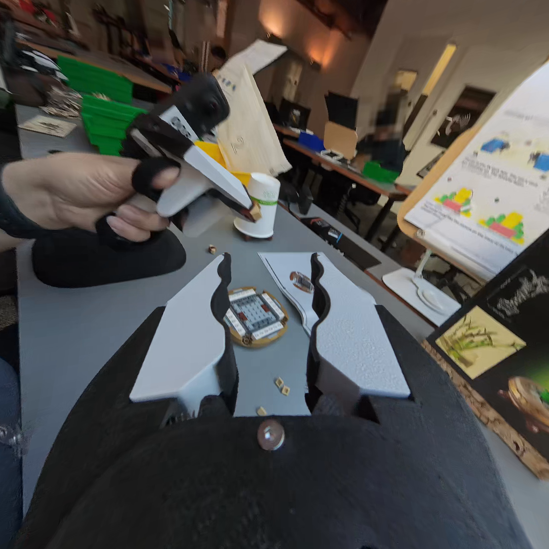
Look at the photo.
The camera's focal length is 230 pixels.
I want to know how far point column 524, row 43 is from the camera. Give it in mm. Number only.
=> 2939
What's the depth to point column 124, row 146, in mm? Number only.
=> 242
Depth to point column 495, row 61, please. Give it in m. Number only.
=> 3.145
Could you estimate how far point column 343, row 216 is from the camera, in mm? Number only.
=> 3173
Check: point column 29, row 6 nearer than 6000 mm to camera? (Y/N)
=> Y
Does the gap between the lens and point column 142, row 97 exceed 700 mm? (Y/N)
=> Y
